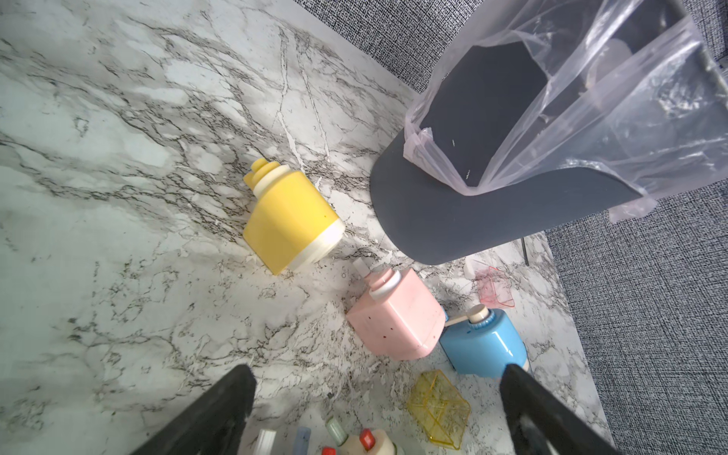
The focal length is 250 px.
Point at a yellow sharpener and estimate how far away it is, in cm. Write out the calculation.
Pixel: (294, 229)
Edge pixels: (247, 174), (318, 260)
Size in pixels = √((318 - 247)² + (260 - 174)²) = 112 px
Physical size ≈ 8.6 cm
Depth = focal length · physical size / size in pixels = 250 · 8.6 / 112 = 19.2 cm
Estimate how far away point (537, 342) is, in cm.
48.0
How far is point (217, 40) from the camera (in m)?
0.287
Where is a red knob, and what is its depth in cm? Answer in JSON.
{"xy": [367, 440], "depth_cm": 19.2}
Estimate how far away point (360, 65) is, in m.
0.447
